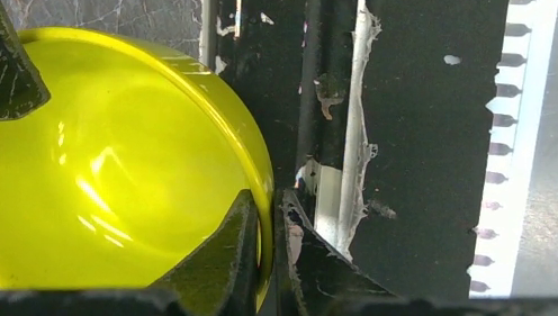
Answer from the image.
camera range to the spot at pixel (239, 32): 20.1 cm
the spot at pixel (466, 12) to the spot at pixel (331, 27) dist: 4.9 cm
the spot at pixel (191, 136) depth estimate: 17.5 cm
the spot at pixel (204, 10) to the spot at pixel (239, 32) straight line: 1.8 cm
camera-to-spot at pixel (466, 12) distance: 17.2 cm
